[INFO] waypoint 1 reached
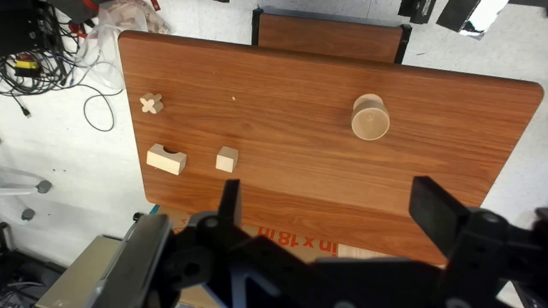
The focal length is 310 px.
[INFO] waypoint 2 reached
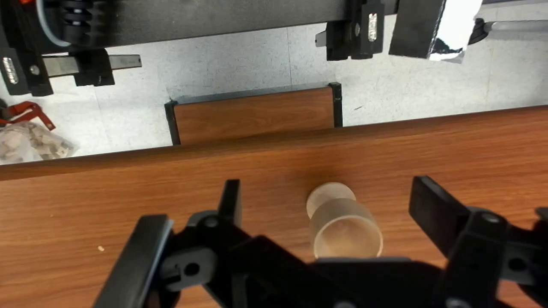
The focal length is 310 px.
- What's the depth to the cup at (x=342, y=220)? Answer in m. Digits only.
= 0.205
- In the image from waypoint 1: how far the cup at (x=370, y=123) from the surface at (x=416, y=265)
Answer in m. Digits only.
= 0.329
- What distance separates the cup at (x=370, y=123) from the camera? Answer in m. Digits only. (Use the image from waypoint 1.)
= 0.404
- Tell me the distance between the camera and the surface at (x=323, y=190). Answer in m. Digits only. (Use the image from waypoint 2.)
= 0.249
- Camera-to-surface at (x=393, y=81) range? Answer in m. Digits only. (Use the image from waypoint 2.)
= 0.985
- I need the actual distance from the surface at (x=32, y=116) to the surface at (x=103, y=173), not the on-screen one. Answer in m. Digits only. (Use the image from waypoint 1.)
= 0.486
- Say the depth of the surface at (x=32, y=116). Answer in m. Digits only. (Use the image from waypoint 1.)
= 1.769
